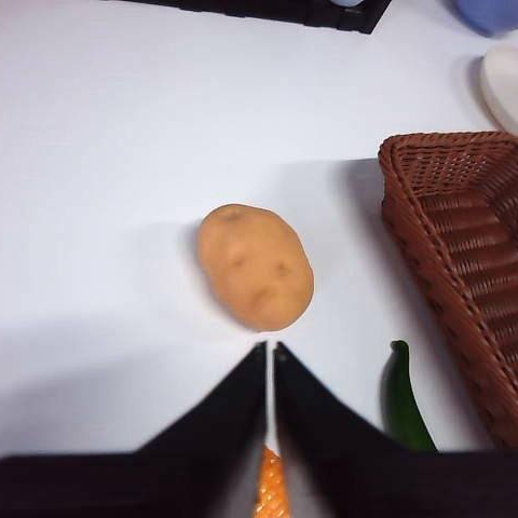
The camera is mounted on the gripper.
Operator: Estimate how far the tan potato sits to the left or right of the gripper tips. (in cm)
Robot: left 1.2
Operator: Say the depth of the tan potato. (in cm)
Robot: 30.7
Operator: What about the basket near (507,264), within 65 centimeters of the jaw tips? Answer yes or no.
Robot: yes
